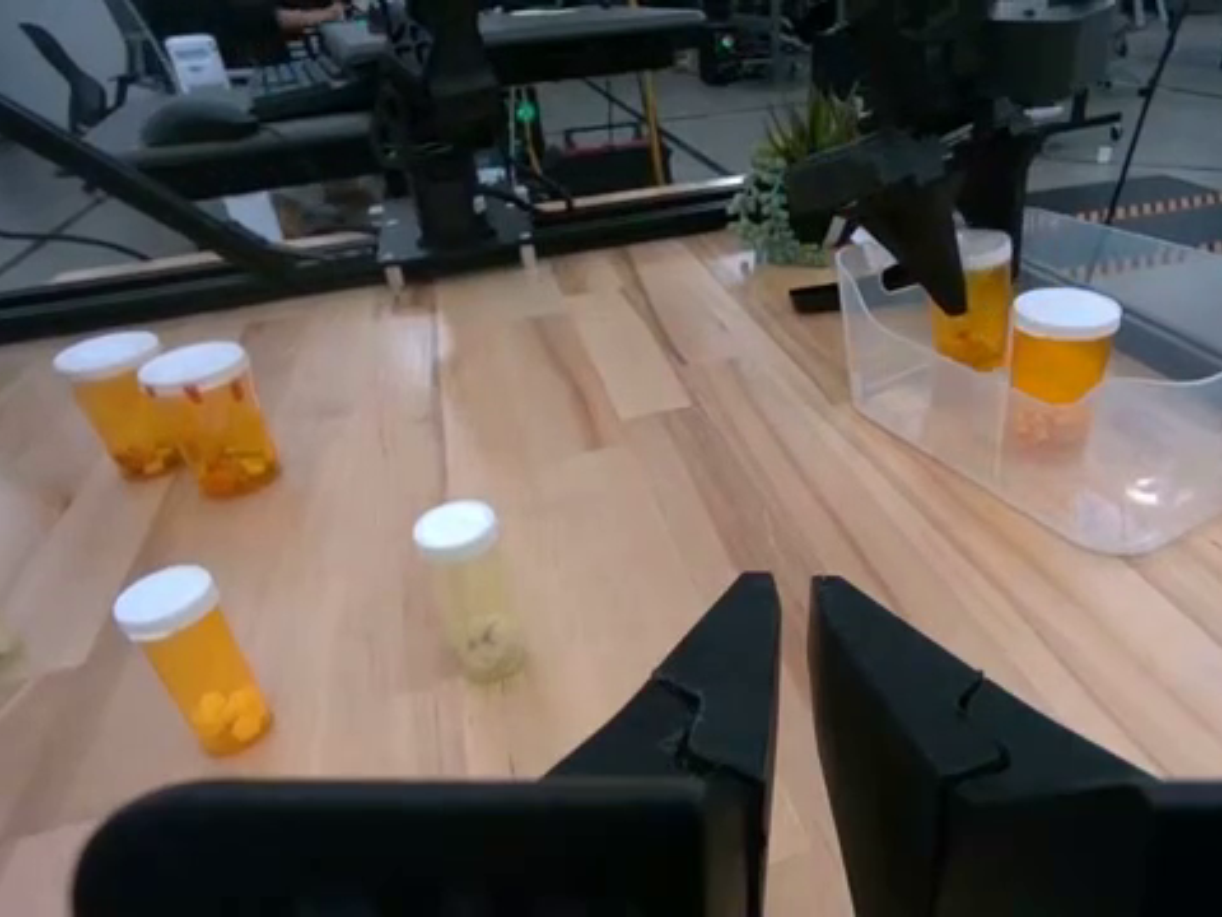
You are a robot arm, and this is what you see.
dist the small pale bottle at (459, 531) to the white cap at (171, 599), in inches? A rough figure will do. Approx. 3 in
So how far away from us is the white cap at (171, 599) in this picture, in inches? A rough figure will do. Approx. 10 in
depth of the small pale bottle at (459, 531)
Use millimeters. Approx. 274 mm
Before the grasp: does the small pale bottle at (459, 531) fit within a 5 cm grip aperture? Yes
